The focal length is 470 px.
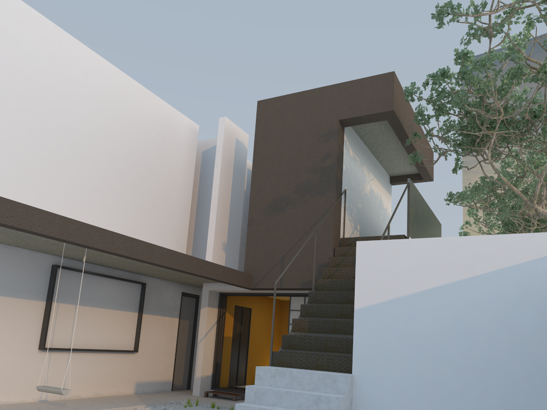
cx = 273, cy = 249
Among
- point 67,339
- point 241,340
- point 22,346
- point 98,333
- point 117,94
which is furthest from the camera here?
point 241,340

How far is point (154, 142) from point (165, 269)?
285cm

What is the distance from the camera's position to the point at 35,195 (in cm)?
707

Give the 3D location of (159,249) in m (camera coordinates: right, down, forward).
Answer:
(-1.58, 0.00, 6.55)

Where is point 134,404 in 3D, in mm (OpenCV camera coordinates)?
(-2161, 2414, 7323)

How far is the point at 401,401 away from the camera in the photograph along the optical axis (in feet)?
16.1

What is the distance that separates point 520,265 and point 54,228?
4.84 m

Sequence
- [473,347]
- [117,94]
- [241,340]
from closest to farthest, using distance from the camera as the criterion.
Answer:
1. [473,347]
2. [117,94]
3. [241,340]

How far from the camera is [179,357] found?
32.3ft

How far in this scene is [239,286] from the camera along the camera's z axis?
844 centimetres

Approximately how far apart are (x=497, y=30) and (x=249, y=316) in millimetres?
7247

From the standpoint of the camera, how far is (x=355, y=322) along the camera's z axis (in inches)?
209

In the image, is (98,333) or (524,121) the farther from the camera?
(98,333)

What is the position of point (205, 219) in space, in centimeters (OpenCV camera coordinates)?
(-157, -69, 1088)

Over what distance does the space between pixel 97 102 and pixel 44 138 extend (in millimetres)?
1331

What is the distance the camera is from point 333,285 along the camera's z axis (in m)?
7.06

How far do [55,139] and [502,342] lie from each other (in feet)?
22.4

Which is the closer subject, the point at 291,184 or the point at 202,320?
the point at 291,184

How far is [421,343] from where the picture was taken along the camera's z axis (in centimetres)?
493

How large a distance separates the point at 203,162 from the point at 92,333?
5.06 meters

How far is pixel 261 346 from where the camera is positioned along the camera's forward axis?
438 inches

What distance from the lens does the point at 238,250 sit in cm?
1041

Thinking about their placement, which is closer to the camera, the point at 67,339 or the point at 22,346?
the point at 22,346
